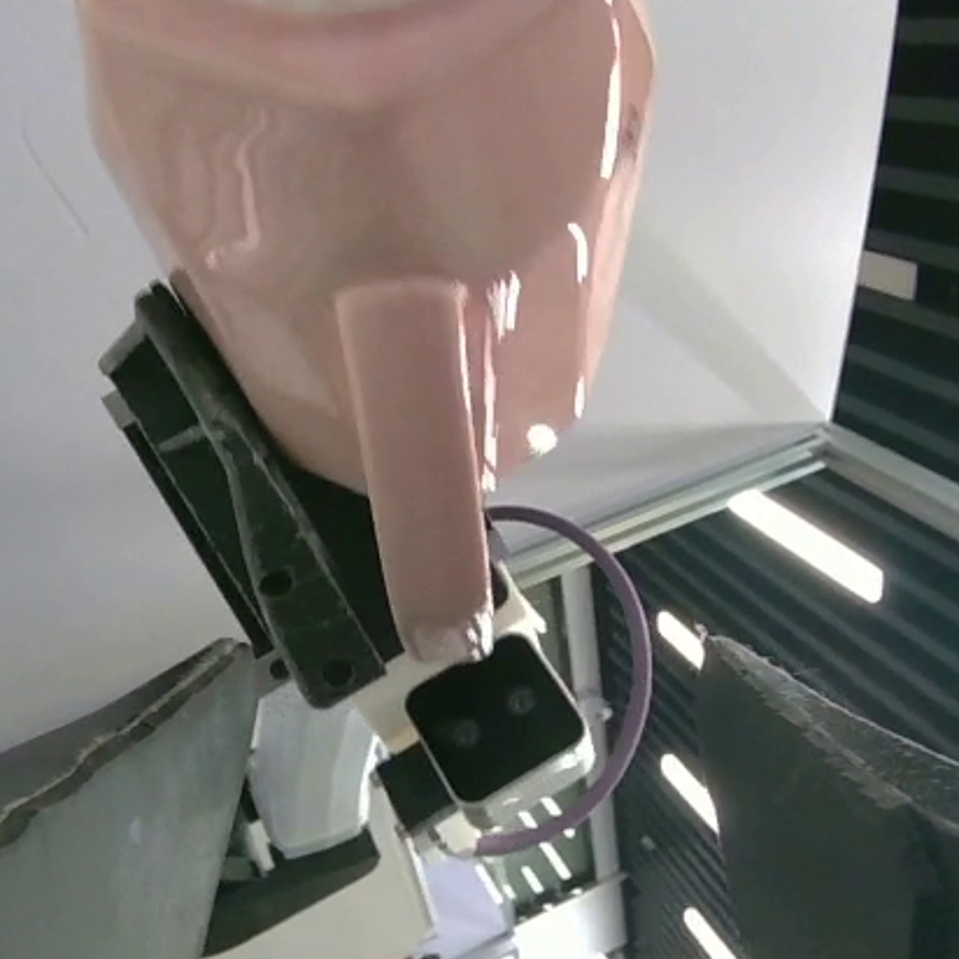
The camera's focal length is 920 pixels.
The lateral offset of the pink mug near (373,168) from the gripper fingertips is 0.4 inches to the left.
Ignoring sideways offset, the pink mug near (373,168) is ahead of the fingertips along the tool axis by 0.4 inches.
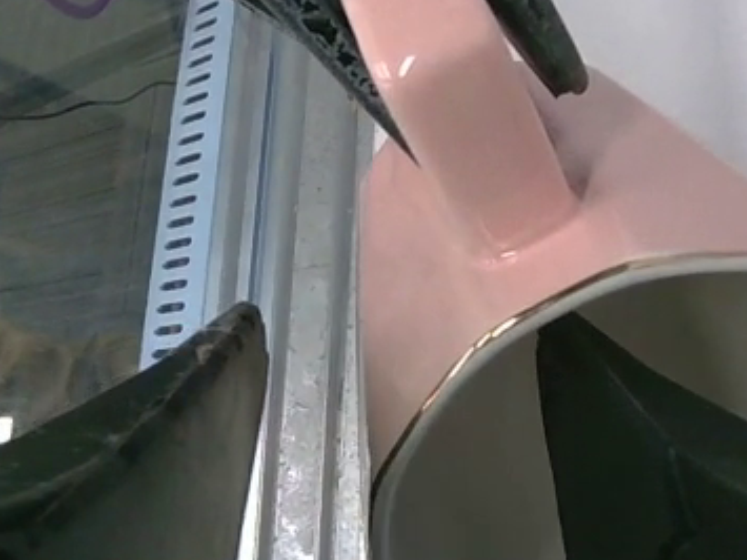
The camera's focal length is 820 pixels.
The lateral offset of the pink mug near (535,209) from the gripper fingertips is 0.7 inches to the right.
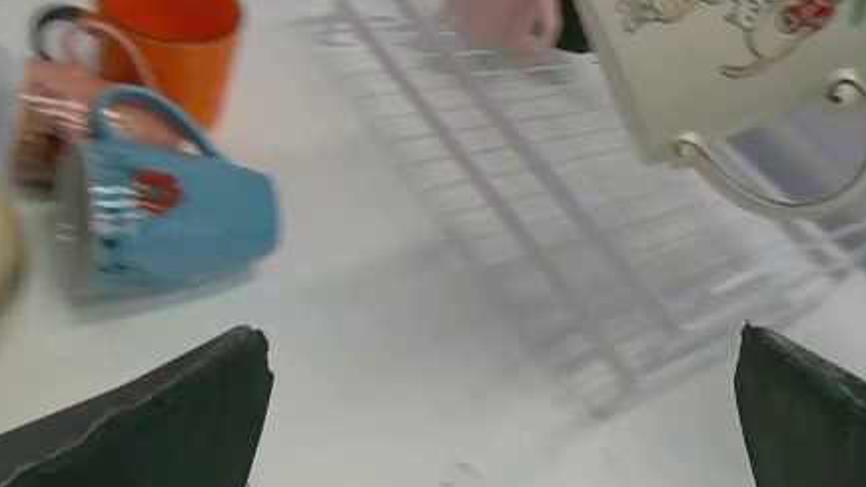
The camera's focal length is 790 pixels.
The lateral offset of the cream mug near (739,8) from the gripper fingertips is 3.6 inches to the right.
